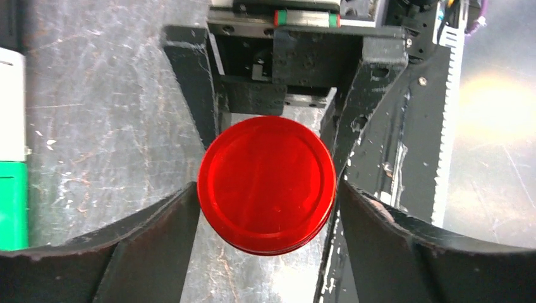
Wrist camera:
Prompt: Before I do anything, I need to know how wide the red lid is.
Response: 6 cm

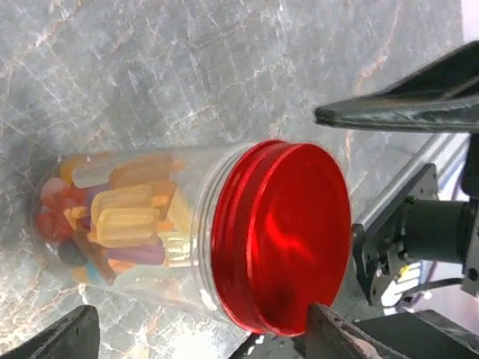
Prompt: Before I do anything, I need to know how wide the jar is.
Response: 6 cm

